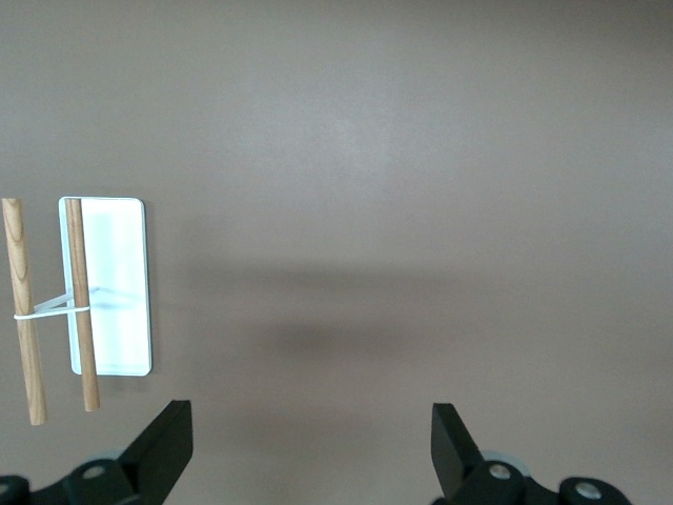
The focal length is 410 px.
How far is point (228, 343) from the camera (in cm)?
55.0
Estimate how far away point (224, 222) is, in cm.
52.5
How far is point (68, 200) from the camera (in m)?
0.42
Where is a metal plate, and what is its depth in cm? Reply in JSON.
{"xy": [116, 241], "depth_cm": 52.0}
